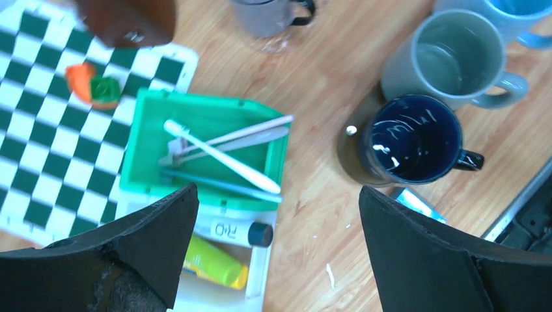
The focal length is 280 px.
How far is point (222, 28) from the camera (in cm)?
40.7
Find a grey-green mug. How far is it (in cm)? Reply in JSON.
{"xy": [445, 65], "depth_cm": 35.1}
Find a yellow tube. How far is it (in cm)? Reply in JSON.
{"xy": [209, 263], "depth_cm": 31.3}
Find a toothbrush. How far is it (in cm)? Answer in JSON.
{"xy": [175, 129], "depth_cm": 37.2}
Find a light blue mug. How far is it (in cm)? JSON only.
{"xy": [508, 15], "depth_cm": 27.0}
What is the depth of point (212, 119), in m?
0.384
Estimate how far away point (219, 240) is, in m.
0.334
